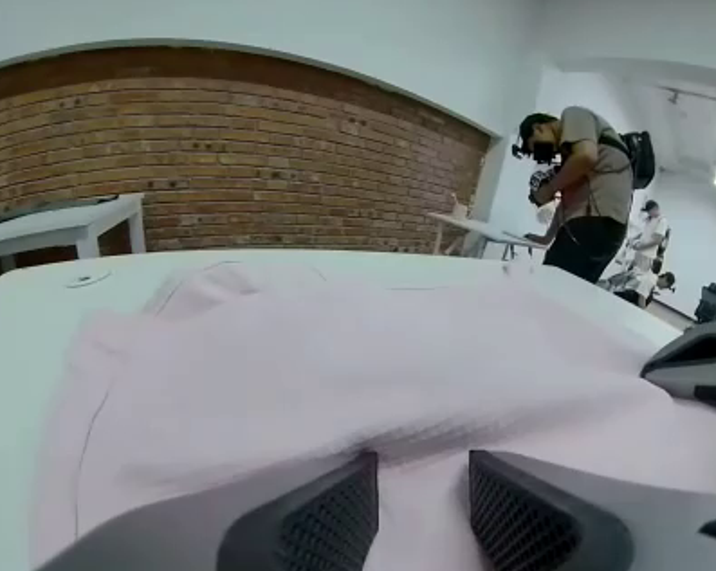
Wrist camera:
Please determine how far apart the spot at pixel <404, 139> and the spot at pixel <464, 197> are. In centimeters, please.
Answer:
roughly 68.5 cm
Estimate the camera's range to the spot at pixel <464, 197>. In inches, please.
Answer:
roughly 77.8 in
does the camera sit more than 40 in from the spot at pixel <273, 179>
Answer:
yes
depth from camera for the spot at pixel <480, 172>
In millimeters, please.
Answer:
roughly 1937 mm
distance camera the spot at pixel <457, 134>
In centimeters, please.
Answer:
roughly 172.7 cm
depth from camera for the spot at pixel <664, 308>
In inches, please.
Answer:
roughly 94.6 in
